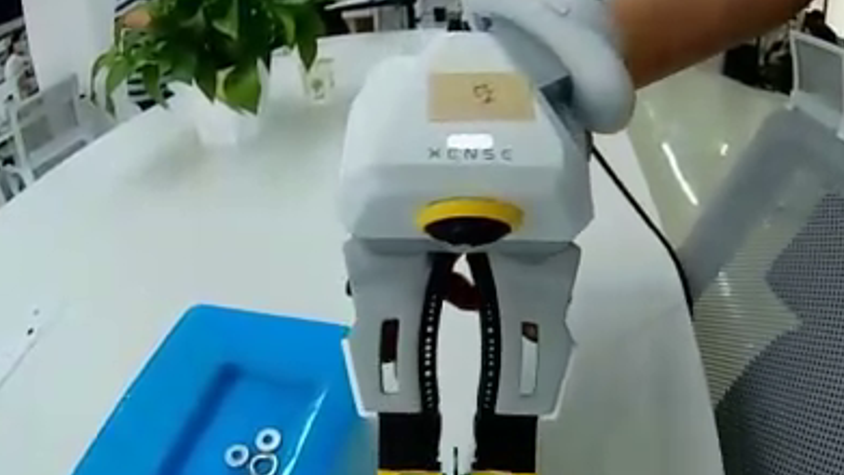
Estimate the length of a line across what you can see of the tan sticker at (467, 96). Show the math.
True span ~ 2.4 cm
Endpoints: (430, 96), (532, 96)
Span in pixels = 532 - 430 = 102 px
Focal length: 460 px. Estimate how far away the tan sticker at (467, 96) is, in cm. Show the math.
Distance = focal length * true span / span in pixels = 460 * 2.4 / 102 = 10.8 cm
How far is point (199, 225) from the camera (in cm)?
45.2
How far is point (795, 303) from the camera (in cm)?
26.2
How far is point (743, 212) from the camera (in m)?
0.314
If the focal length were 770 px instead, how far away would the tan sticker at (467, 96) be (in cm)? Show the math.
Distance = focal length * true span / span in pixels = 770 * 2.4 / 102 = 18.1 cm
